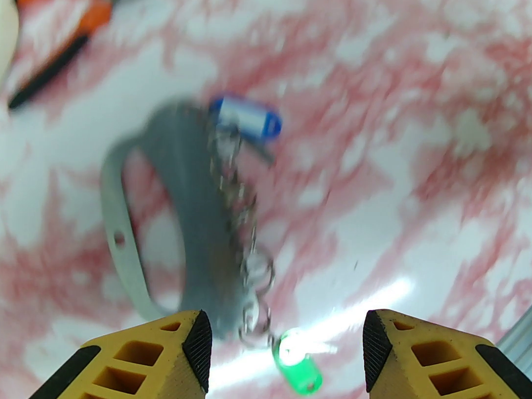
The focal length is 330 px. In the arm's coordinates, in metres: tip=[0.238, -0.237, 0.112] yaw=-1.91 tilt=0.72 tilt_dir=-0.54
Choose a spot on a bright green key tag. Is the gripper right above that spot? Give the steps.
Bright green key tag: pixel (292, 351)
Where the gripper would land: (239, 276)
Error right in the image ≈ 0.033 m
Error up in the image ≈ -0.053 m
Image right, in the arm's axes = (cos(yaw), sin(yaw)) = (cos(-1.91), sin(-1.91)) = (-0.333, -0.943)
Image up, in the arm's axes = (-sin(yaw), cos(yaw)) = (0.943, -0.333)
Move = error right × image right + error up × image up = 0.033 × (-0.333, -0.943) + (-0.053) × (0.943, -0.333) = (-0.061, -0.013) m
Goal = tip + move = (0.238, -0.237) + (-0.061, -0.013) = (0.177, -0.250) m
Distance to move = √((-0.061)² + (-0.013)²) = 0.062 m
Lined up (within 0.02 m)? 0.062 ≥ 0.02, so no
